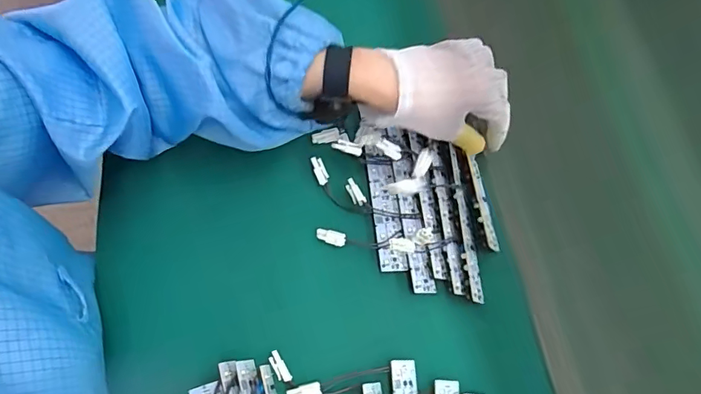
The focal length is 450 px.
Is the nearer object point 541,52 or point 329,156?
point 329,156

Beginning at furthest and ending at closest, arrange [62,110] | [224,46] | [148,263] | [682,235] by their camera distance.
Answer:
[682,235]
[148,263]
[224,46]
[62,110]

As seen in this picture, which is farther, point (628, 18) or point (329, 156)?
point (628, 18)

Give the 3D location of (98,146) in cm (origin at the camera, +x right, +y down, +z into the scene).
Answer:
(-16.8, -3.4, 29.4)

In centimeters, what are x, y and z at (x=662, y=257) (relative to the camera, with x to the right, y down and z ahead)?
(31.9, 6.3, 48.0)

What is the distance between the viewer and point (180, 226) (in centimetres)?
40.0

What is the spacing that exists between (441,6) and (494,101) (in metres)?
0.474

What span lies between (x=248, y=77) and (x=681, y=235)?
1.492 ft

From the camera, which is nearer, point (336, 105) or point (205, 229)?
point (336, 105)

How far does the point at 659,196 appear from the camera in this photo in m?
0.487

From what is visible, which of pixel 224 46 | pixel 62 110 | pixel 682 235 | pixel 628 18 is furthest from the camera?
pixel 628 18

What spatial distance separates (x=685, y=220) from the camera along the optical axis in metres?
0.479

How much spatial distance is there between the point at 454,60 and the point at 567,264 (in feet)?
0.919

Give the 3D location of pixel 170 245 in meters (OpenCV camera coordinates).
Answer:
(-0.162, 0.043, 0.396)

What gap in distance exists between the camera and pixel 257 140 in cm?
37.3

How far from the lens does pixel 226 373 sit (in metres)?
0.335

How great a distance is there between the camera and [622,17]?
804 mm

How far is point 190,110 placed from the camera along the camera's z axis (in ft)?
1.077

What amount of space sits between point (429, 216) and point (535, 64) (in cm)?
60.7

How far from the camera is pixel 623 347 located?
1.569 ft

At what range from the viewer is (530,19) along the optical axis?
0.820 meters

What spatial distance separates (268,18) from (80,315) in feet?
0.794
